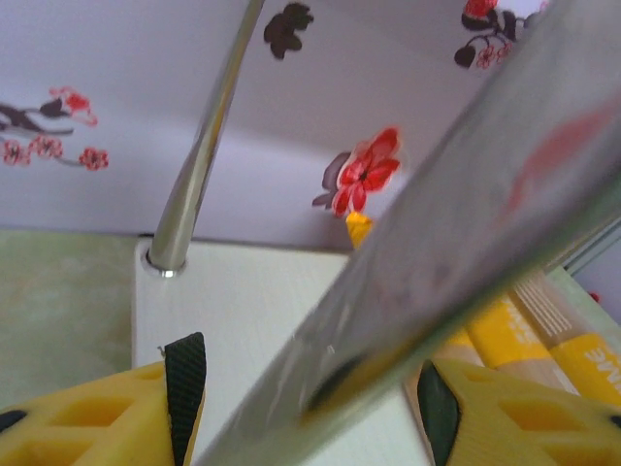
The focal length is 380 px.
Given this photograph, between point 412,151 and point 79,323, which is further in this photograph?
point 412,151

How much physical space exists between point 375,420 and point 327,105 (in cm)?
25.7

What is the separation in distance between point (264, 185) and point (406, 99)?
16.1 cm

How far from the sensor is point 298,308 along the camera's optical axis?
29.8 cm

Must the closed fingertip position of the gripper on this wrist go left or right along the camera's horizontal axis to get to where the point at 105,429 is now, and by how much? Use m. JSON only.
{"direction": "left", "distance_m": 0.033}

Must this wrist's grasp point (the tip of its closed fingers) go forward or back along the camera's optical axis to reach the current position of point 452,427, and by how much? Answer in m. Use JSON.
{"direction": "back", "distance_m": 0.020}

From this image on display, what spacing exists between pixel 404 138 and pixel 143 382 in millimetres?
373

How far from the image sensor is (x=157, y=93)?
284 millimetres

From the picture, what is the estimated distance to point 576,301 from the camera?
68.2 cm

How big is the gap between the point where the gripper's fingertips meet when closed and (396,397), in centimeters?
20.9

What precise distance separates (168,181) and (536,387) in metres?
0.324

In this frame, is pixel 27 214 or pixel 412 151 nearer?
pixel 27 214

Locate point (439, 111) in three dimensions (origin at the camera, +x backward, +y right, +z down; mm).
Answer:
(-391, 132, -125)

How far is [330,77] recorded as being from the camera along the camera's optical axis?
32.3 centimetres

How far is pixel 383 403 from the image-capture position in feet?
0.870

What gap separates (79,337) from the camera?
274mm

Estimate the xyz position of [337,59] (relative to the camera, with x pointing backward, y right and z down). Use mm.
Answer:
(-313, 22, -143)

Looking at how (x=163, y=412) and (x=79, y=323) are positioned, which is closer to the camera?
(x=163, y=412)

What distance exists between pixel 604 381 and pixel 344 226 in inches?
11.64

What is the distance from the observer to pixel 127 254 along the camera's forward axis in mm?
345

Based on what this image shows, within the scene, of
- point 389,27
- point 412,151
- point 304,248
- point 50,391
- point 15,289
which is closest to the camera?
point 50,391

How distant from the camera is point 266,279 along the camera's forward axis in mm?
307

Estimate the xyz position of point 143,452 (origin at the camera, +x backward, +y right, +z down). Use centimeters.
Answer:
(-6.2, -2.7, 3.6)

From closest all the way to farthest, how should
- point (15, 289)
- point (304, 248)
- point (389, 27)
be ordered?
point (15, 289) < point (389, 27) < point (304, 248)

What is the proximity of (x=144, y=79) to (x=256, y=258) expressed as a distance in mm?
159

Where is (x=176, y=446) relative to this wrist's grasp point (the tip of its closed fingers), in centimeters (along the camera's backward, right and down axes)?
(1.8, -2.9, 1.4)

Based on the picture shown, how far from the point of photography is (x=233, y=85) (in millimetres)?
299
